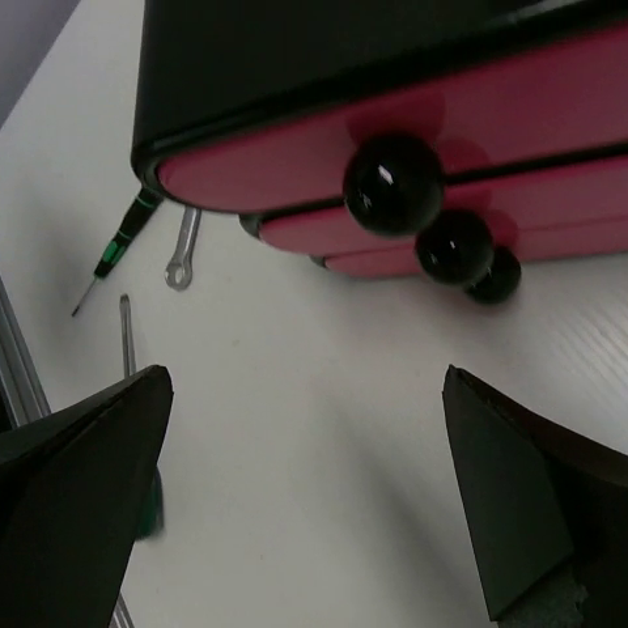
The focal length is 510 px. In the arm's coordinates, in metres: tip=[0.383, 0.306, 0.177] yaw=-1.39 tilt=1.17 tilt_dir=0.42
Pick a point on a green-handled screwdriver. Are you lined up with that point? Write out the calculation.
Green-handled screwdriver: pixel (135, 216)
Going straight down, the gripper lands at: (456, 406)
Error right in the picture ≈ -0.261 m
Error up in the picture ≈ 0.163 m
Picture right, in the arm's axes = (cos(yaw), sin(yaw)) = (cos(-1.39), sin(-1.39)) = (0.180, -0.984)
Picture up, in the arm's axes = (-sin(yaw), cos(yaw)) = (0.984, 0.180)
Move = error right × picture right + error up × picture up = -0.261 × (0.180, -0.984) + 0.163 × (0.984, 0.180) = (0.113, 0.286) m
Goal = tip + move = (0.383, 0.306) + (0.113, 0.286) = (0.496, 0.592) m
Distance to move = √(0.113² + 0.286²) = 0.308 m
Lined up (within 0.02 m)? 0.308 ≥ 0.02, so no
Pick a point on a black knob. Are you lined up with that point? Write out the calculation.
Black knob: pixel (394, 183)
Going straight down, the gripper lands at: (456, 406)
Error right in the picture ≈ 0.031 m (measured parallel to the ground, though from here the point appears left of the landing spot)
Error up in the picture ≈ 0.052 m
Picture right, in the arm's axes = (cos(yaw), sin(yaw)) = (cos(-1.39), sin(-1.39)) = (0.180, -0.984)
Picture up, in the arm's axes = (-sin(yaw), cos(yaw)) = (0.984, 0.180)
Move = error right × picture right + error up × picture up = 0.031 × (0.180, -0.984) + 0.052 × (0.984, 0.180) = (0.057, -0.021) m
Goal = tip + move = (0.383, 0.306) + (0.057, -0.021) = (0.440, 0.285) m
Distance to move = √(0.057² + (-0.021)²) = 0.061 m
Lined up (within 0.02 m)? 0.061 ≥ 0.02, so no
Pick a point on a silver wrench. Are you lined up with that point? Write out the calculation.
Silver wrench: pixel (178, 271)
Going straight down, the gripper lands at: (456, 406)
Error right in the picture ≈ -0.219 m
Error up in the picture ≈ 0.111 m
Picture right, in the arm's axes = (cos(yaw), sin(yaw)) = (cos(-1.39), sin(-1.39)) = (0.180, -0.984)
Picture up, in the arm's axes = (-sin(yaw), cos(yaw)) = (0.984, 0.180)
Move = error right × picture right + error up × picture up = -0.219 × (0.180, -0.984) + 0.111 × (0.984, 0.180) = (0.070, 0.235) m
Goal = tip + move = (0.383, 0.306) + (0.070, 0.235) = (0.453, 0.541) m
Distance to move = √(0.070² + 0.235²) = 0.245 m
Lined up (within 0.02 m)? 0.245 ≥ 0.02, so no
